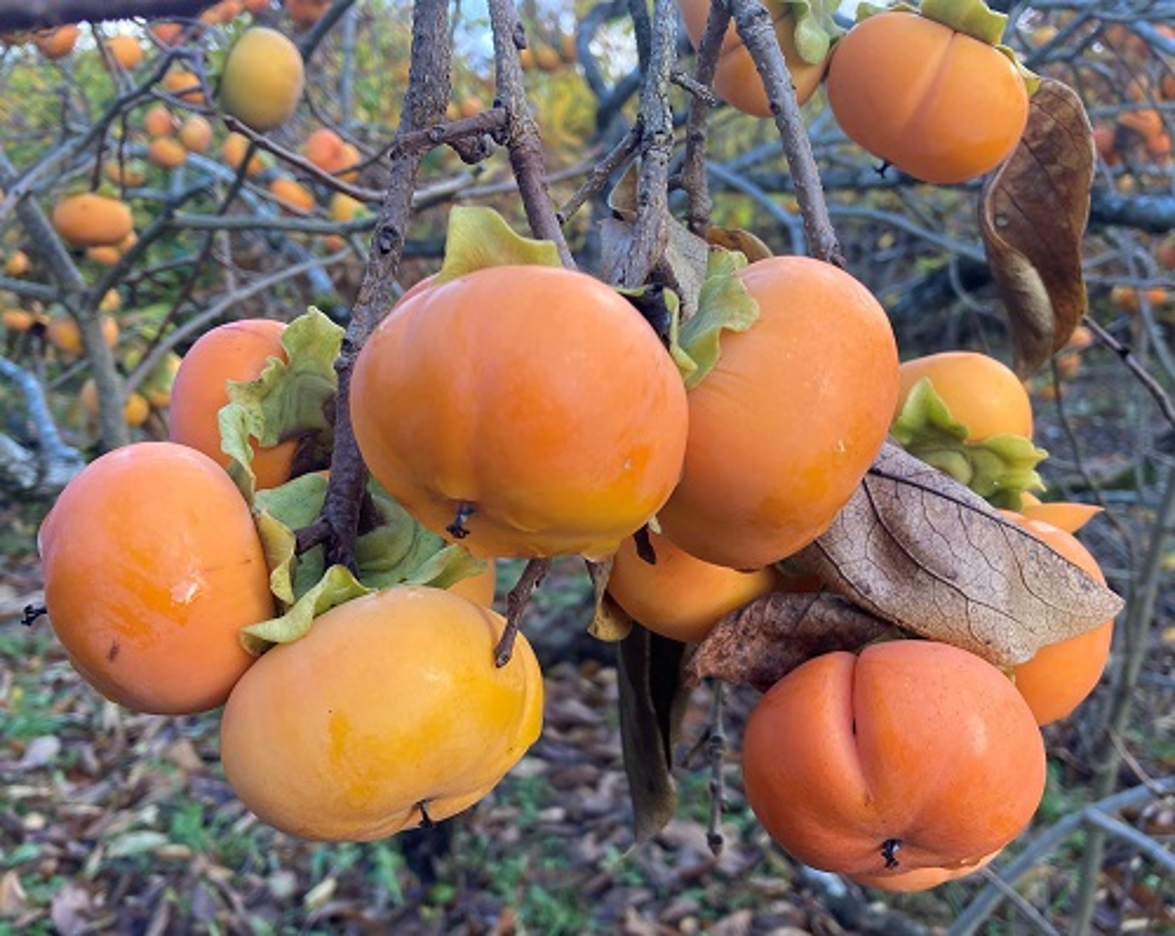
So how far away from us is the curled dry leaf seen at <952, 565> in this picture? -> Its depth is about 45.6 cm.
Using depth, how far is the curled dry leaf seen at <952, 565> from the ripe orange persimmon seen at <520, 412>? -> About 14.8 cm, straight-line.
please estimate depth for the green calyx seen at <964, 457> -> It's 51.7 cm away.
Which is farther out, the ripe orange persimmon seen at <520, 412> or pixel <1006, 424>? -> Pixel <1006, 424> sits farther back.
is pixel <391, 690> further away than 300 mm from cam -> Yes
